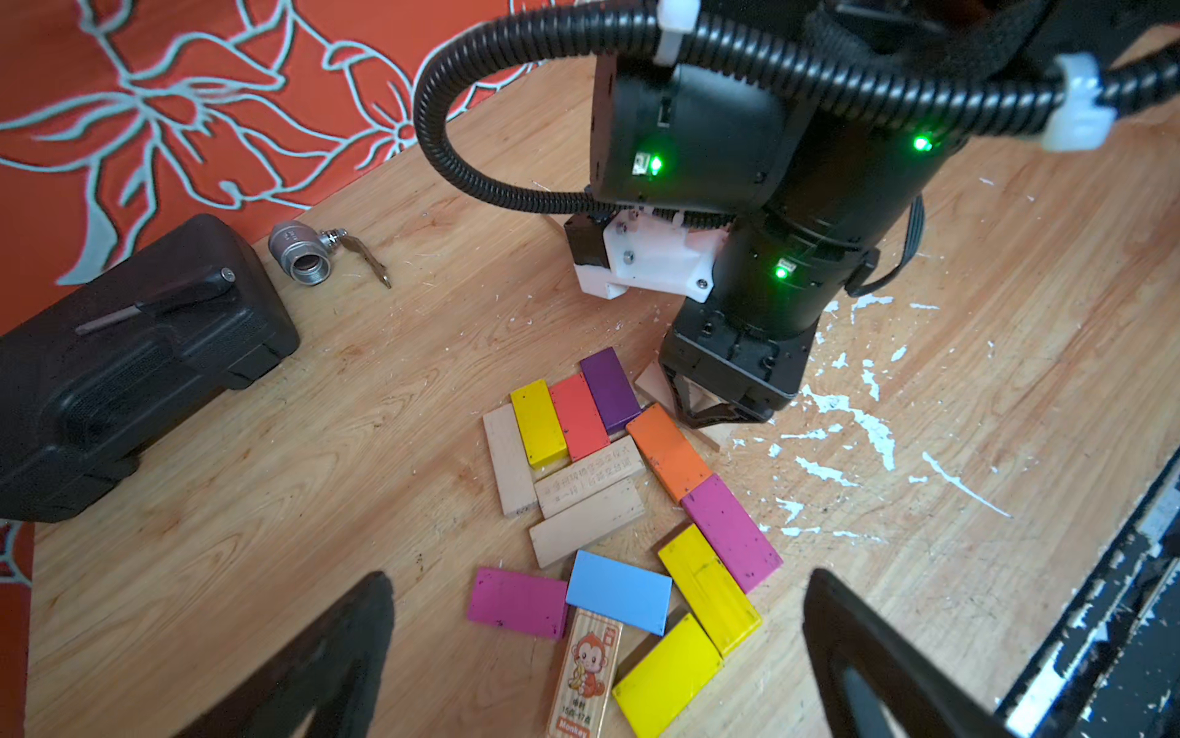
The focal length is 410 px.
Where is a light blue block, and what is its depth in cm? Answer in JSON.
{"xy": [616, 590], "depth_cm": 24.8}
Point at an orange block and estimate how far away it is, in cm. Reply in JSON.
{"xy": [678, 465], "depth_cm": 27.8}
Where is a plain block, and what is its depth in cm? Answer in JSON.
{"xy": [518, 601], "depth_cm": 25.6}
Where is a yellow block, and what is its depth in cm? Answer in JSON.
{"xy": [702, 577], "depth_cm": 24.3}
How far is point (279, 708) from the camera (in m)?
0.06
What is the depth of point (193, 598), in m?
0.30
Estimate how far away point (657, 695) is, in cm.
22.2
